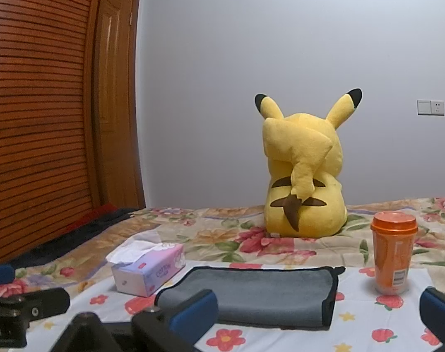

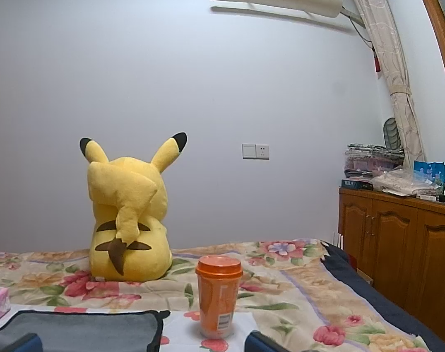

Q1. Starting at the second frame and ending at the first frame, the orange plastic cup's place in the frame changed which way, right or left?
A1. right

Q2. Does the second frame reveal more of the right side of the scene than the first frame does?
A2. yes

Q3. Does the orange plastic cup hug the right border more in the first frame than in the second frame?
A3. yes

